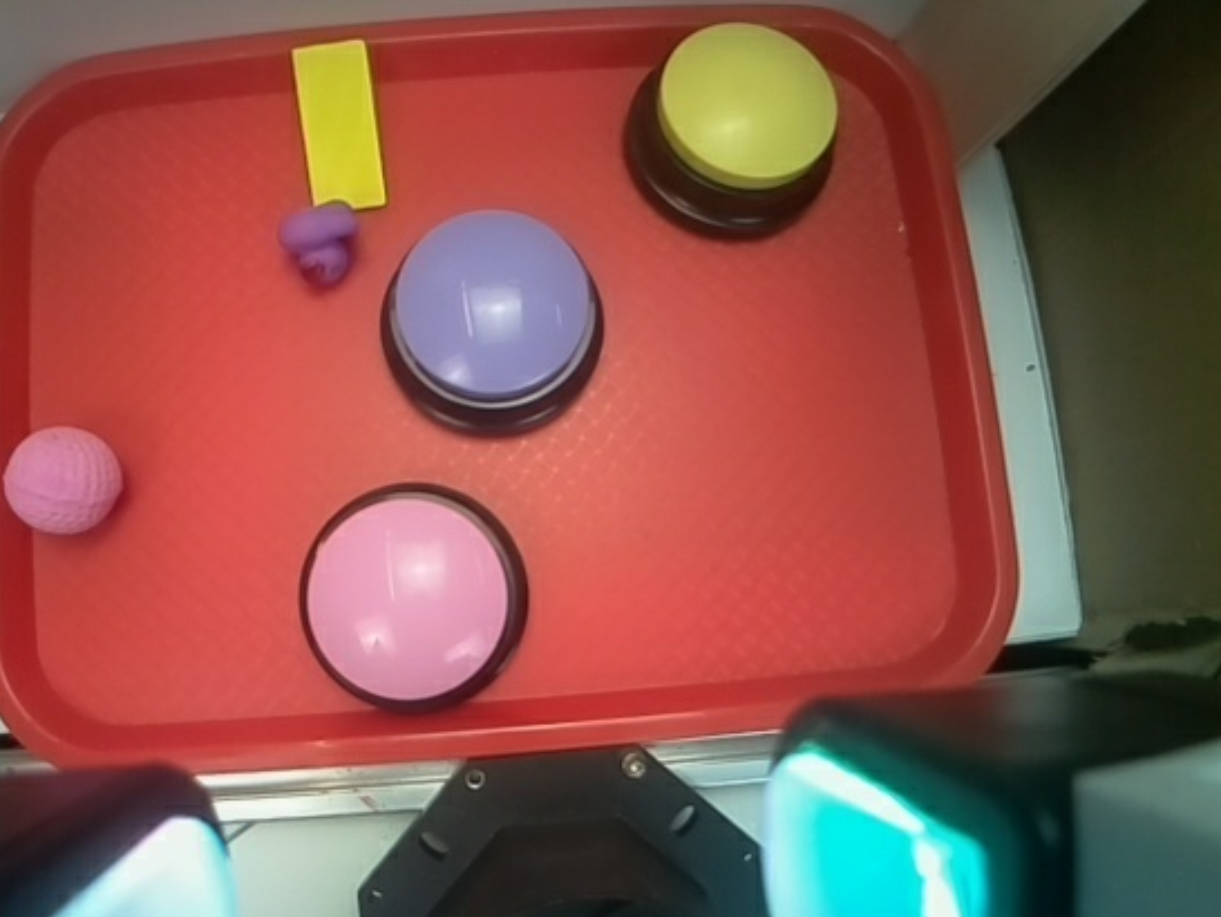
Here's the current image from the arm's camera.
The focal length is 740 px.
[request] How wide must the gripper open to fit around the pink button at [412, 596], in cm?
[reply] Around 8 centimeters across.
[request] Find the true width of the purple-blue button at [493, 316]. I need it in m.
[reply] It's about 0.08 meters across.
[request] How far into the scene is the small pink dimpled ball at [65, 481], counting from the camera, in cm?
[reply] Approximately 27 centimeters.
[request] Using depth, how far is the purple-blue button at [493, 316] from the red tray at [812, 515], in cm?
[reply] Approximately 15 centimeters.
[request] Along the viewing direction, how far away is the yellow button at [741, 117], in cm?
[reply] Roughly 28 centimeters.
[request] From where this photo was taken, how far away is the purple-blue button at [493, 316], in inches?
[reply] The depth is 11 inches.
